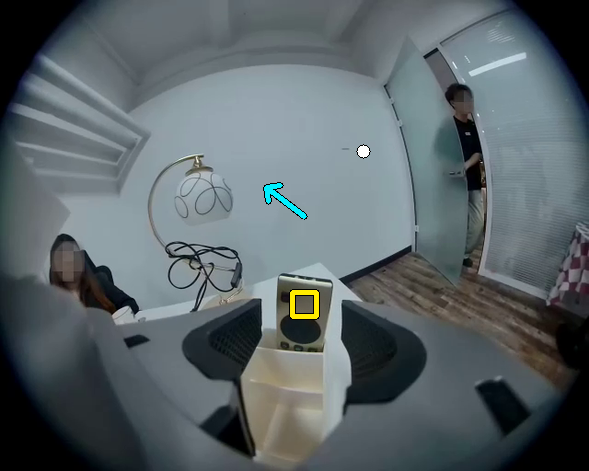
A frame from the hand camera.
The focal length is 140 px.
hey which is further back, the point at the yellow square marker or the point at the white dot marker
the point at the white dot marker

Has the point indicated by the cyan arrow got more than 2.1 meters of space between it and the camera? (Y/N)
N

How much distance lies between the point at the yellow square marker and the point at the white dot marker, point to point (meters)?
~1.601 meters

